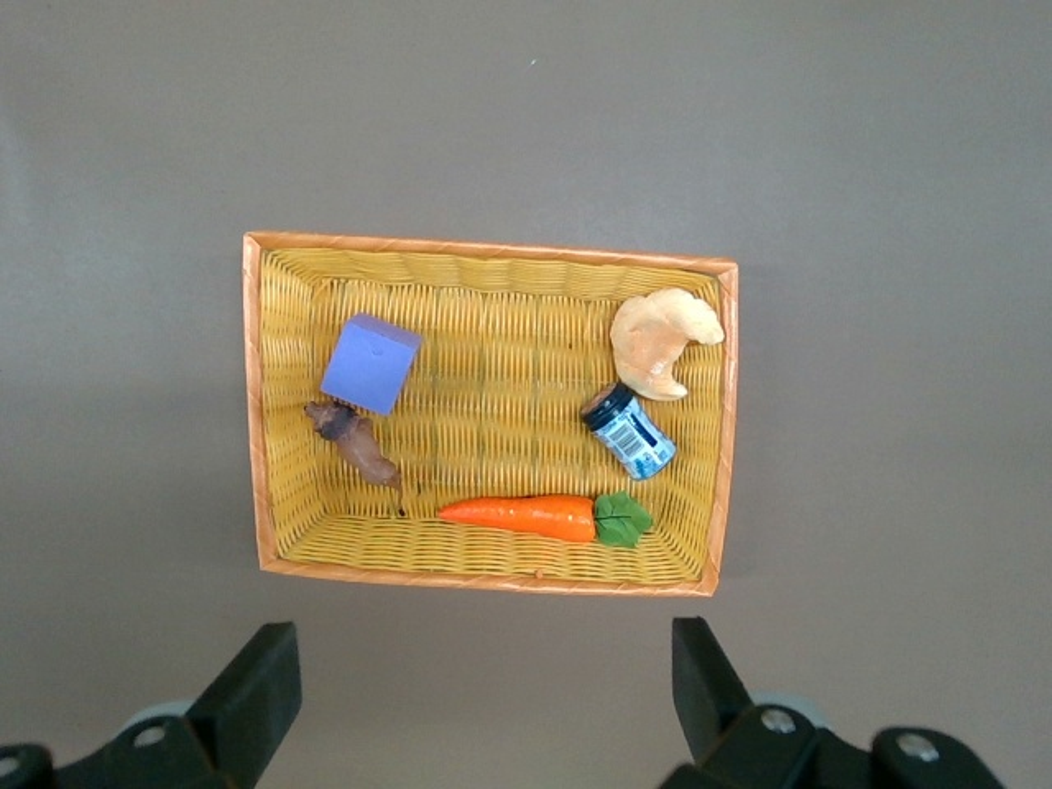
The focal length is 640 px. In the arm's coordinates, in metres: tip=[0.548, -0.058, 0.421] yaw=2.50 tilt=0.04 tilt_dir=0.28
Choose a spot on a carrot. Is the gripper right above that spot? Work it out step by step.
Carrot: pixel (615, 518)
Where the gripper would land: (523, 396)
Gap right in the picture ≈ 0.080 m
Gap up in the picture ≈ -0.104 m
Picture right, in the arm's axes = (cos(yaw), sin(yaw)) = (cos(2.50), sin(2.50)) = (-0.801, 0.598)
Picture up, in the arm's axes = (-sin(yaw), cos(yaw)) = (-0.598, -0.801)
Move = gap right × picture right + gap up × picture up = 0.080 × (-0.801, 0.598) + (-0.104) × (-0.598, -0.801) = (-0.002, 0.131) m
Goal = tip + move = (0.548, -0.058) + (-0.002, 0.131) = (0.546, 0.073) m
Distance to move = √((-0.002)² + 0.131²) = 0.131 m
Lined up (within 0.02 m)? 0.131 ≥ 0.02, so no
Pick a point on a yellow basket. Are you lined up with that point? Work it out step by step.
Yellow basket: pixel (513, 319)
Where the gripper would land: (523, 396)
Gap right in the picture ≈ -0.007 m
Gap up in the picture ≈ 0.070 m
Picture right, in the arm's axes = (cos(yaw), sin(yaw)) = (cos(2.50), sin(2.50)) = (-0.801, 0.598)
Picture up, in the arm's axes = (-sin(yaw), cos(yaw)) = (-0.598, -0.801)
Move = gap right × picture right + gap up × picture up = -0.007 × (-0.801, 0.598) + 0.070 × (-0.598, -0.801) = (-0.036, -0.060) m
Goal = tip + move = (0.548, -0.058) + (-0.036, -0.060) = (0.512, -0.118) m
Distance to move = √((-0.036)² + (-0.060)²) = 0.070 m
Lined up (within 0.02 m)? 0.070 ≥ 0.02, so no
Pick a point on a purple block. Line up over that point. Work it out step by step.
Purple block: pixel (370, 362)
Where the gripper would land: (523, 396)
Gap right in the picture ≈ -0.119 m
Gap up in the picture ≈ 0.039 m
Picture right, in the arm's axes = (cos(yaw), sin(yaw)) = (cos(2.50), sin(2.50)) = (-0.801, 0.598)
Picture up, in the arm's axes = (-sin(yaw), cos(yaw)) = (-0.598, -0.801)
Move = gap right × picture right + gap up × picture up = -0.119 × (-0.801, 0.598) + 0.039 × (-0.598, -0.801) = (0.072, -0.102) m
Goal = tip + move = (0.548, -0.058) + (0.072, -0.102) = (0.620, -0.160) m
Distance to move = √(0.072² + (-0.102)²) = 0.125 m
Lined up to begin with (within 0.02 m)? 0.125 ≥ 0.02, so no
